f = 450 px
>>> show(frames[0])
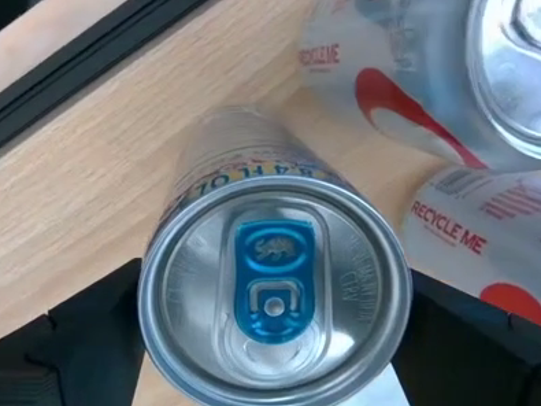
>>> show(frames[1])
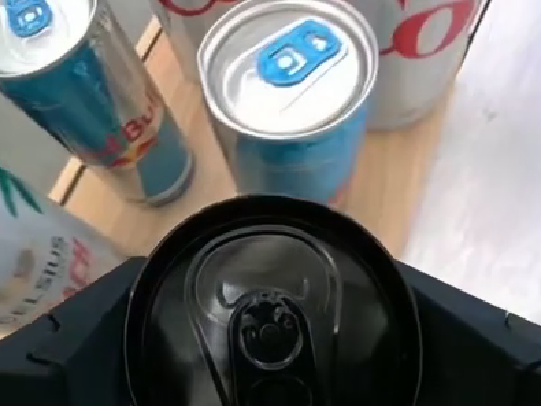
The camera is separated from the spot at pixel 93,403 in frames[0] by 0.068 m.
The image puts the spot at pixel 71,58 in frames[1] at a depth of 0.140 m.
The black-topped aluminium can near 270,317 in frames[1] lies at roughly 0.082 m from the camera.
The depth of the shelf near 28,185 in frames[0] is 0.187 m.
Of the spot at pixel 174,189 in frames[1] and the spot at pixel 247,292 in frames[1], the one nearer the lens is the spot at pixel 247,292 in frames[1].
